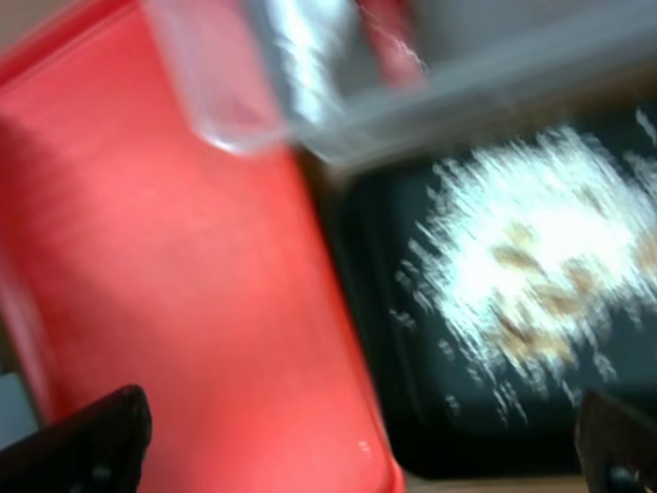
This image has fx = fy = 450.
- Identify whichever of the spot at (652, 144) and the spot at (608, 448) lies farther from the camera.
- The spot at (652, 144).
- I'd like to know the distance between the spot at (267, 407) and the spot at (608, 448). Roughly is fine. Write numbers in words.
- Twenty-eight centimetres.
- Compute the depth of the spot at (267, 407) in camera coordinates. Roughly is fine. Write numbers in words.
- Thirty-three centimetres.
- Depth reading at the spot at (43, 107)? Roughly is fine. Write numbers in words.
- Thirty-six centimetres.
